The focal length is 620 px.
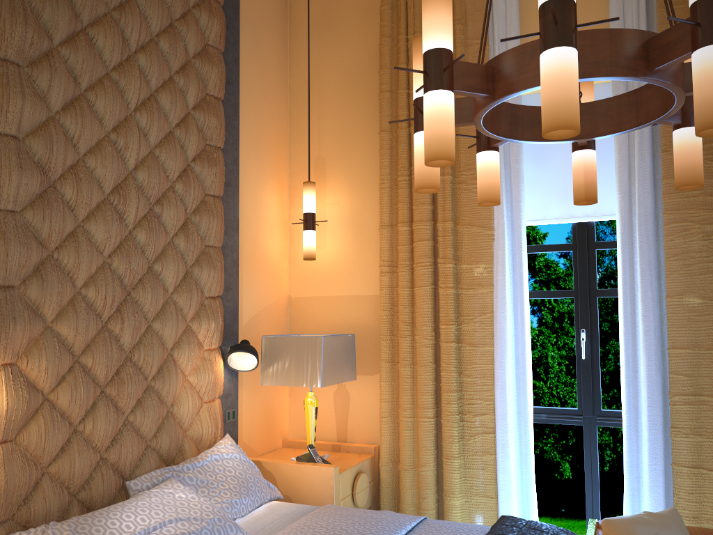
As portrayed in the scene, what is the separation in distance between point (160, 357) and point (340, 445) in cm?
155

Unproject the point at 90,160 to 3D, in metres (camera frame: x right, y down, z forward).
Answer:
(-1.18, -0.53, 2.74)

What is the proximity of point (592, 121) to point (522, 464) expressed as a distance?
224 centimetres

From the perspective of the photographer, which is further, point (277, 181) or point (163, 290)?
point (277, 181)

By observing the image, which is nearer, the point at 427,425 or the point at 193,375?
the point at 193,375

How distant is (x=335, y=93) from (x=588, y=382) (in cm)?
260

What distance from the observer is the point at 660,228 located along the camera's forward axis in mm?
3468

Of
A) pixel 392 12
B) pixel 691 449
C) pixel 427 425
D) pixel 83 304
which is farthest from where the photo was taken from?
pixel 392 12

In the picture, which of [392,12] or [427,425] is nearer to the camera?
[427,425]

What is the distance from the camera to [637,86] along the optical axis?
348 cm

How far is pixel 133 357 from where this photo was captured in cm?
294

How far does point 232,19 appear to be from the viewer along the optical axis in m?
3.85

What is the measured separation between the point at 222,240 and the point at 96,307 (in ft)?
3.32

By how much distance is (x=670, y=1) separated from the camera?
6.01ft

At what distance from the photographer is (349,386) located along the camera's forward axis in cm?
424

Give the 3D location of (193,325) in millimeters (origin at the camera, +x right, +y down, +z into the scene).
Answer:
(-886, 246, 3365)

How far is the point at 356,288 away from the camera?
426cm

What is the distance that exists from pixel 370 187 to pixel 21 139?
7.56ft

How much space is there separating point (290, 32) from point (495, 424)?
314 centimetres

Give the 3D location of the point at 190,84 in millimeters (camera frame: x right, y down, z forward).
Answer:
(-908, -1070, 3374)

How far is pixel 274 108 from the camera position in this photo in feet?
14.4

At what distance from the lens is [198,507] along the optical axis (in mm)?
2711

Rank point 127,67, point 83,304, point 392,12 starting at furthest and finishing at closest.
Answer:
point 392,12 → point 127,67 → point 83,304
